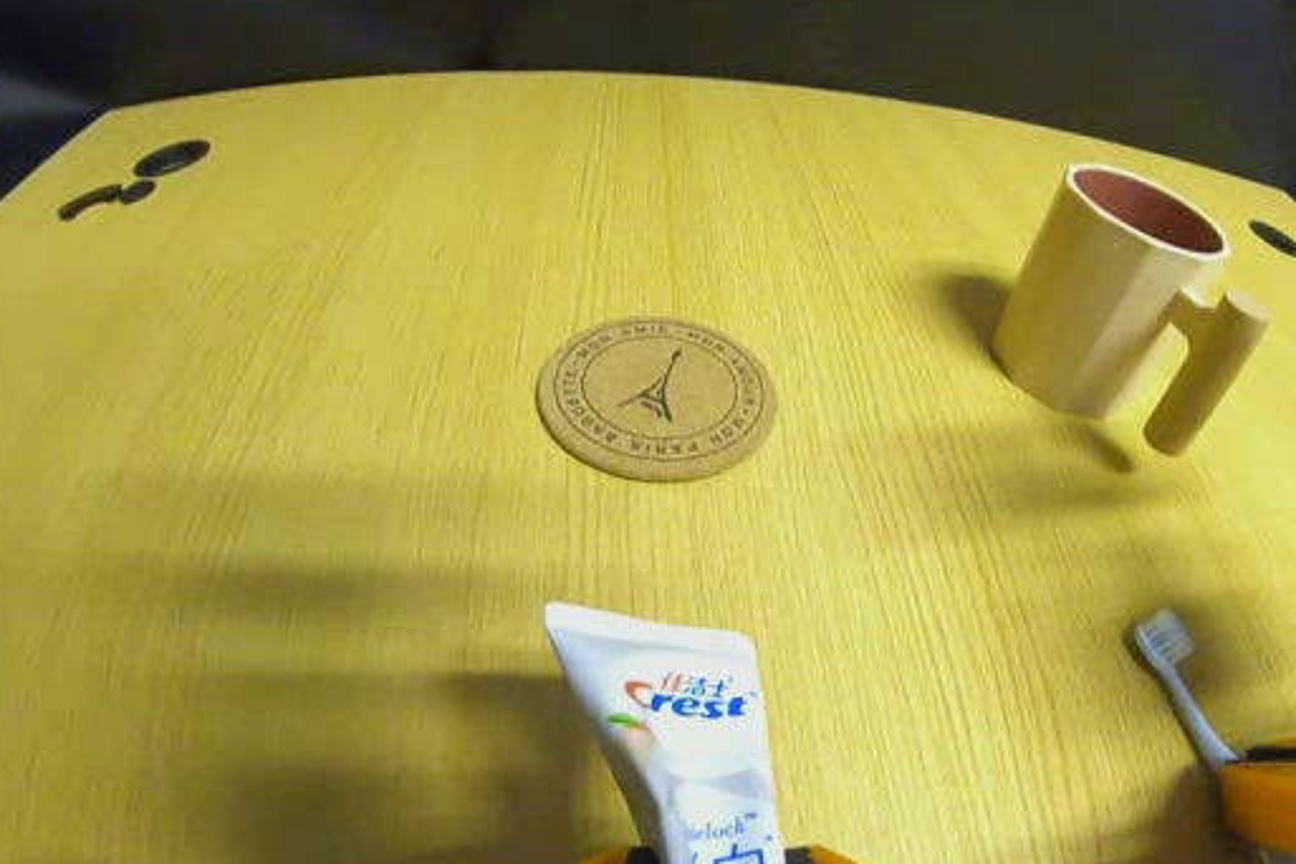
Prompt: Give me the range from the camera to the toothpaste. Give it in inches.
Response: approx. 5.5 inches

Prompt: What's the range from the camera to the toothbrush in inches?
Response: approx. 10.6 inches

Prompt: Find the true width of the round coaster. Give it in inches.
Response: approx. 3.6 inches

